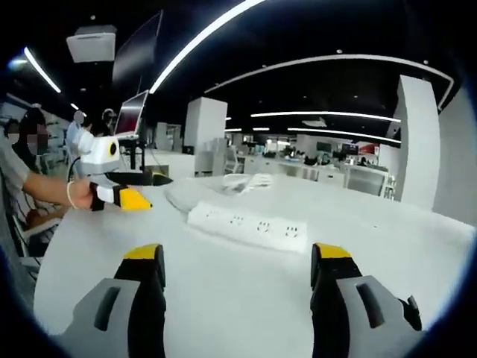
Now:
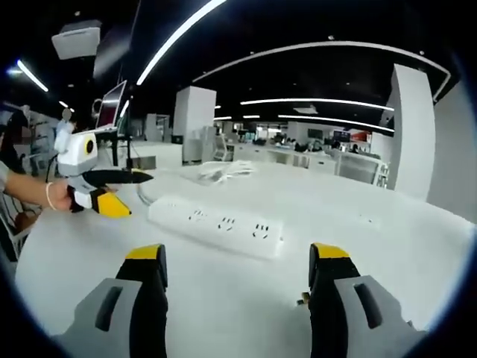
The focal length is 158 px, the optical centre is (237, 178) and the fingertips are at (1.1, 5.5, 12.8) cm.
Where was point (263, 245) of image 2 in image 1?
[293, 242]
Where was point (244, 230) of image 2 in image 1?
[278, 231]
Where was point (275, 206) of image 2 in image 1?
[295, 213]
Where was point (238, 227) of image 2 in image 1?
[272, 229]
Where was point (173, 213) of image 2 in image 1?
[212, 218]
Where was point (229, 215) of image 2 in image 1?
[263, 220]
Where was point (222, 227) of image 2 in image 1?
[260, 229]
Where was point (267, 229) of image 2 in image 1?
[296, 230]
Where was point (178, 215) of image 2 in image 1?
[217, 220]
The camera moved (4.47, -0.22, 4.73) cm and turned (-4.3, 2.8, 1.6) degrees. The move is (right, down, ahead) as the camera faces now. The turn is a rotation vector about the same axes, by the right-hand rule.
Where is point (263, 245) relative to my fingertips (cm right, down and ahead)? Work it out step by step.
Same point in image 1: (293, 242)
Lens distortion: too large to triangulate
Depth ≈ 17.3 cm
Right of the camera ≈ 3.0 cm
Down from the camera ≈ 7.8 cm
From the fingertips = (right, down, depth) - fingertips = (3.0, 7.8, 17.3) - (1.1, 5.5, 12.8) = (1.9, 2.3, 4.5) cm
Between the fingers? no
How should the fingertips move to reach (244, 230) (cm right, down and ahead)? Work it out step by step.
Same point in image 1: (278, 231)
Lens distortion: too large to triangulate
Depth ≈ 18.5 cm
Right of the camera ≈ 0.9 cm
Down from the camera ≈ 6.3 cm
From the fingertips = (right, down, depth) - fingertips = (0.9, 6.3, 18.5) - (1.1, 5.5, 12.8) = (-0.2, 0.8, 5.7) cm
Between the fingers? no
